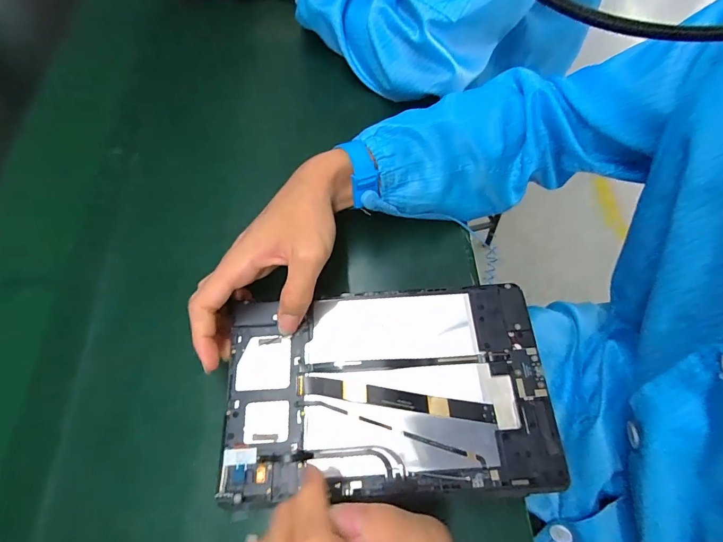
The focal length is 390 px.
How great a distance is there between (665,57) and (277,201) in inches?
12.04

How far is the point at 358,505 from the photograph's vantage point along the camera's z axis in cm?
20.9

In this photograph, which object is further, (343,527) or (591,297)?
(591,297)

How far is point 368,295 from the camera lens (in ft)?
1.102

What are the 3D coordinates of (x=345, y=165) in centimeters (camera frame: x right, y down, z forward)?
(-1.3, -8.8, 32.7)

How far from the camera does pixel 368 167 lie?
331 mm

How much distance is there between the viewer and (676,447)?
0.871 feet

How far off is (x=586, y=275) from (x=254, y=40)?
1.148 metres

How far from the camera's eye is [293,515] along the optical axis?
0.200m

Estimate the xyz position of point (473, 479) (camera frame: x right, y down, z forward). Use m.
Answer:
(0.076, 0.143, 0.268)

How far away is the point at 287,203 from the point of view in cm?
30.0

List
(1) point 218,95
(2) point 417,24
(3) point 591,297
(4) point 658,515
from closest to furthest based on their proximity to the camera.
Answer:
(4) point 658,515, (2) point 417,24, (1) point 218,95, (3) point 591,297

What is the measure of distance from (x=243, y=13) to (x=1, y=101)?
0.751 metres

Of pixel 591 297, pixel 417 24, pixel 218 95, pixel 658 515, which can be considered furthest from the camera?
pixel 591 297

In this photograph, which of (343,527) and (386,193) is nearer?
(343,527)

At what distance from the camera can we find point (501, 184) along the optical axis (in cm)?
38.3

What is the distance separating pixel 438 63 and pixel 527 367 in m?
0.314

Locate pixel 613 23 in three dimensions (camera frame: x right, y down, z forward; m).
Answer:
(0.103, -0.101, 0.160)

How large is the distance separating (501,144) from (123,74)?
1.900 ft

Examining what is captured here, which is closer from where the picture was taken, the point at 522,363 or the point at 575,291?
the point at 522,363

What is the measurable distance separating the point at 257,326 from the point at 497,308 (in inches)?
7.75

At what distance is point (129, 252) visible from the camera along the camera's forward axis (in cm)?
37.9

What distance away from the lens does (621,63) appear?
32.5 cm
